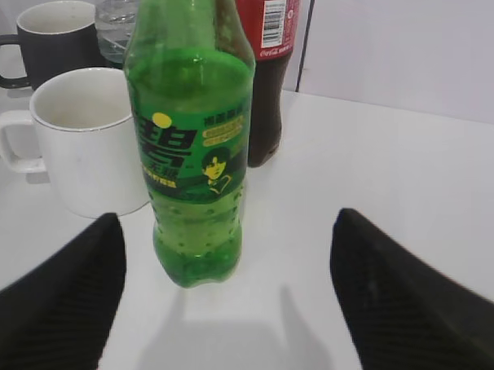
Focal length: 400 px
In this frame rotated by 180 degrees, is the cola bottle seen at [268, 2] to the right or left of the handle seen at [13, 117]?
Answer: Left.
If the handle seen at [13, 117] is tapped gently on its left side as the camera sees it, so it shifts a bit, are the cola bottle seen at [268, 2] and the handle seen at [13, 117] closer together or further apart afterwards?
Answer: Closer together.
